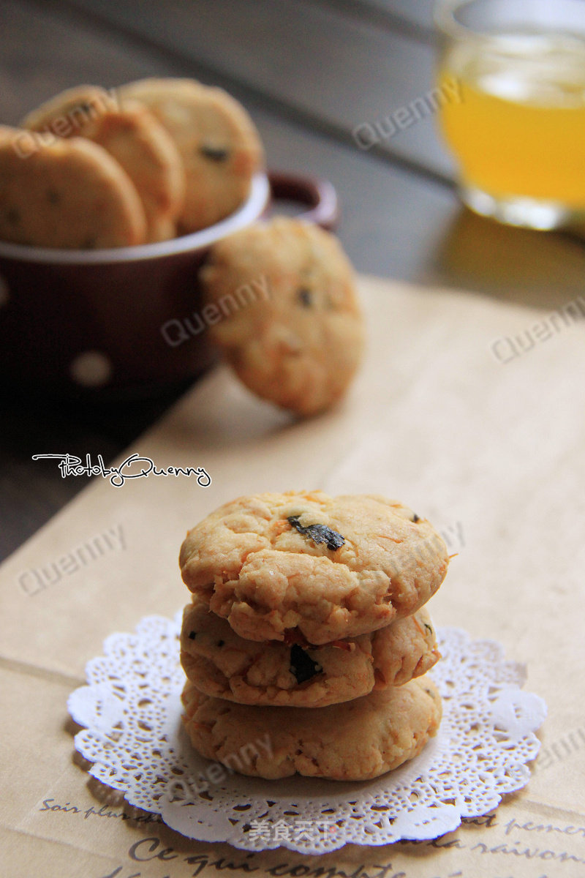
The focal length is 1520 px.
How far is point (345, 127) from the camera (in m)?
0.72
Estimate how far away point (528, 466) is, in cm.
48.1
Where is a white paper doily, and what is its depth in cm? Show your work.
Position in the image: (299, 803)
Edges: (78, 743), (534, 756)
Size in the image = √((534 − 78)² + (756 − 743)²) = 456 px
Real size ≈ 10.3 cm
Depth = focal length × real size ÷ size in the image = 1520 × 10.3 ÷ 456 = 34.3 cm
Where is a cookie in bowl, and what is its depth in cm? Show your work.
Position in the image: (123, 146)
Edges: (62, 92), (181, 203)
Size in the image = √((181 − 62)² + (203 − 92)²) = 163 px
Real size ≈ 5.3 cm
Depth = focal length × real size ÷ size in the image = 1520 × 5.3 ÷ 163 = 49.4 cm
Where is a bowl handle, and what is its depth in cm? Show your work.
Position in the image: (307, 197)
Edges: (268, 172), (338, 216)
Size in the image = √((338 − 268)² + (216 − 172)²) = 83 px
Real size ≈ 3.1 cm
Depth = focal length × real size ÷ size in the image = 1520 × 3.1 ÷ 83 = 56.8 cm
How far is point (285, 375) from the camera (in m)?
0.50
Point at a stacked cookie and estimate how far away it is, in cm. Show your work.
Position in the image: (311, 633)
Edges: (303, 773), (316, 492)
Size in the image = √((316 − 303)² + (773 − 492)²) = 281 px
Real size ≈ 6.1 cm
Depth = focal length × real size ÷ size in the image = 1520 × 6.1 ÷ 281 = 33.0 cm
